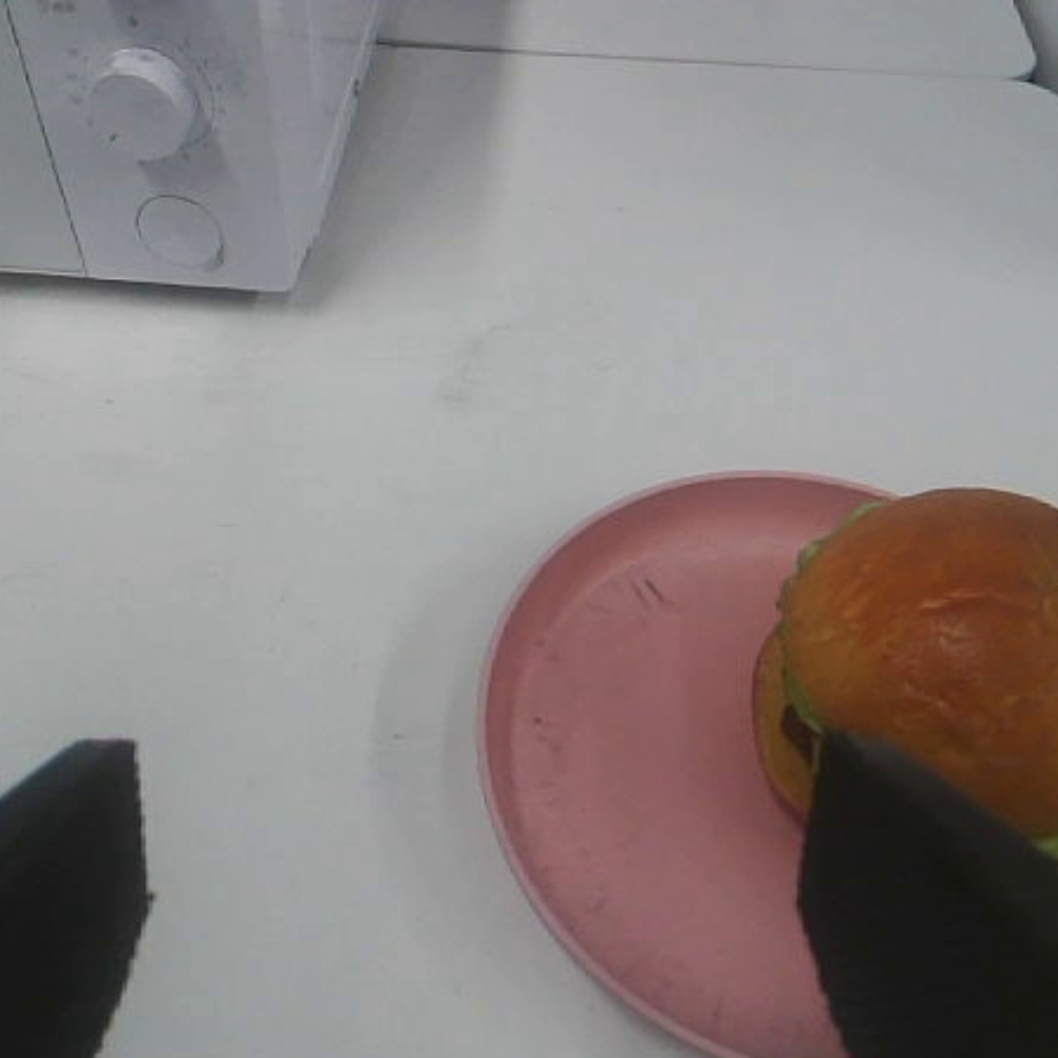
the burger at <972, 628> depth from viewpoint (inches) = 11
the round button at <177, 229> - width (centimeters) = 4
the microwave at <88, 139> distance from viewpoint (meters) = 0.47
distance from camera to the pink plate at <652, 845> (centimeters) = 37
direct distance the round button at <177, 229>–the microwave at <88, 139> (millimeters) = 50
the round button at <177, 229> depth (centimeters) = 50
